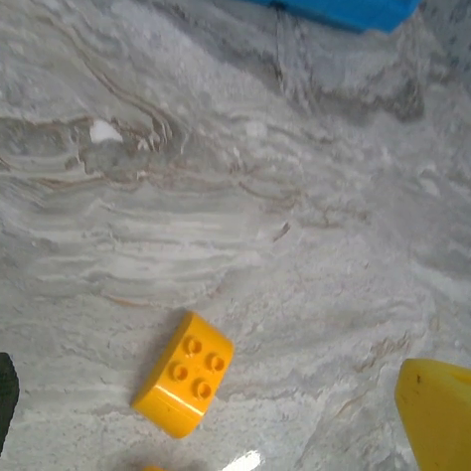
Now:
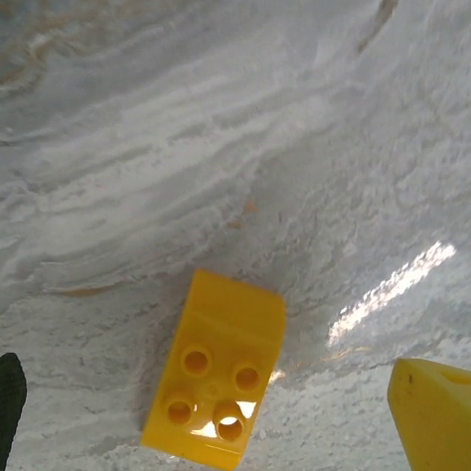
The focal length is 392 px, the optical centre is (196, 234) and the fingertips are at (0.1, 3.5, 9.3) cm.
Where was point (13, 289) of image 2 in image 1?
[83, 286]
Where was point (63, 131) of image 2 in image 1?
[140, 216]
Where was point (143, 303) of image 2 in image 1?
[154, 321]
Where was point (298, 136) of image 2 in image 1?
[246, 265]
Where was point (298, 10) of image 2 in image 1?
[253, 213]
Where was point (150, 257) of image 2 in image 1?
[165, 297]
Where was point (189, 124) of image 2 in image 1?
[200, 240]
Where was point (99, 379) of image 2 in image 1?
[115, 360]
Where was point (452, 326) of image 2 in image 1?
[300, 385]
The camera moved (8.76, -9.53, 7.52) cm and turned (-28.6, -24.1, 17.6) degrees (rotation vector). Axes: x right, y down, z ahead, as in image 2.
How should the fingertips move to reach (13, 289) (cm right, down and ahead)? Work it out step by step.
Match in image 1: (83, 286)
Lens distortion: small
Corrected for the turn = (83, 286) rotated by (28.6, 24.1, -17.6) degrees = (241, 92)
Shift in x = 241 - 13 = 228 px
Pixels from centre = 241 - 196 = 45 px
Depth = (focal length * move right - pixels from centre * move ahead) / shift = (392 * 8.76 - 45 * 7.52) / 228 = (3433.92 - 338.4) / 228 = 3095.52 / 228 = 13.6 cm
Right of the camera = (x - centre x) * depth / focal length = (13 - 196) * 13.6 / 392 = -6.3 cm
Down from the camera = (y - centre y) * depth / focal length = (289 - 234) * 13.6 / 392 = 1.9 cm
From the fingertips = (right, down, depth) - fingertips = (-6.3, 1.9, 13.6) - (0.1, 3.5, 9.3) = (-6.4, -1.6, 4.3) cm
Between the fingers? no
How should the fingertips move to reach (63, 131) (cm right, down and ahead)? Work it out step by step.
Match in image 1: (140, 216)
Lens distortion: small
Corrected for the turn = (140, 216) rotated by (28.6, 24.1, -17.6) degrees = (275, -13)
Shift in x = 275 - 63 = 212 px
Pixels from centre = 275 - 196 = 79 px
Depth = (focal length * move right - pixels from centre * move ahead) / shift = (392 * 8.76 - 79 * 7.52) / 212 = (3433.92 - 594.08) / 212 = 2839.84 / 212 = 13.4 cm
Right of the camera = (x - centre x) * depth / focal length = (63 - 196) * 13.4 / 392 = -4.5 cm
Down from the camera = (y - centre y) * depth / focal length = (131 - 234) * 13.4 / 392 = -3.5 cm
From the fingertips = (right, down, depth) - fingertips = (-4.5, -3.5, 13.4) - (0.1, 3.5, 9.3) = (-4.6, -7.0, 4.1) cm
Between the fingers? no
